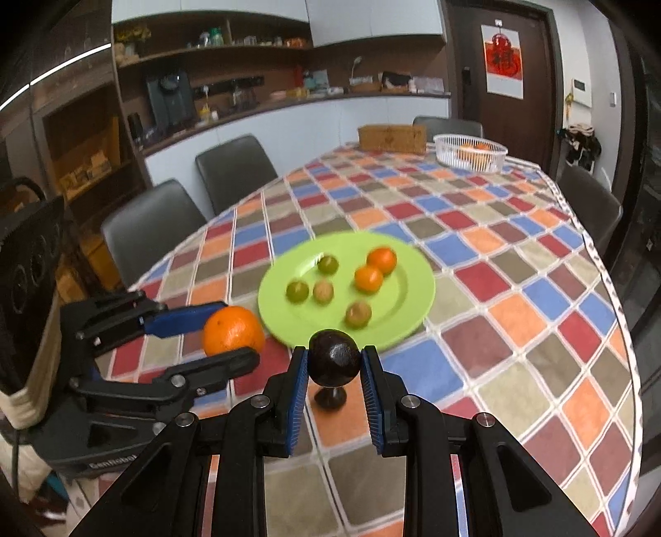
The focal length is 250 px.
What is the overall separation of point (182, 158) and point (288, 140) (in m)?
0.726

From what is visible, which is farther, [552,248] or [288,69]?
[288,69]

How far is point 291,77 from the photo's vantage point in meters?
1.683

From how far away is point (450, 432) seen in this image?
64mm

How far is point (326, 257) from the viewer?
34.1cm

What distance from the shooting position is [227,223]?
0.551 m

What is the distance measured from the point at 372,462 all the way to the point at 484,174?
30.38 inches

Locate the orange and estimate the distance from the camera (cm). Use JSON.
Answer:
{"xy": [234, 329], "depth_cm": 13.2}

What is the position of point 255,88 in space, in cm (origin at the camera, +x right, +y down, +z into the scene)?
(-59.0, -146.8, 142.1)

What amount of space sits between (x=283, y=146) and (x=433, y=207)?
1.215 m

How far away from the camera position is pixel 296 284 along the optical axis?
30.8 cm

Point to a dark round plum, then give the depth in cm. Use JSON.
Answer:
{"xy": [334, 355], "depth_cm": 11.1}

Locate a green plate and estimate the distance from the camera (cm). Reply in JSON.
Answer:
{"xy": [408, 298], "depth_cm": 28.6}

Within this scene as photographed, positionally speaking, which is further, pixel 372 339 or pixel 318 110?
pixel 318 110

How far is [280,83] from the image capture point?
1.602 metres

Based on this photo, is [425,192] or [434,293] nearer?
[434,293]

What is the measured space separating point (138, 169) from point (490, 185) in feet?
4.362

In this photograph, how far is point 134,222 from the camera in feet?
2.203

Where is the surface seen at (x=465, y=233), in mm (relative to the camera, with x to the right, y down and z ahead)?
(226, -89, 393)

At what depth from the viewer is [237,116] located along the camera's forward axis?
3.337 feet
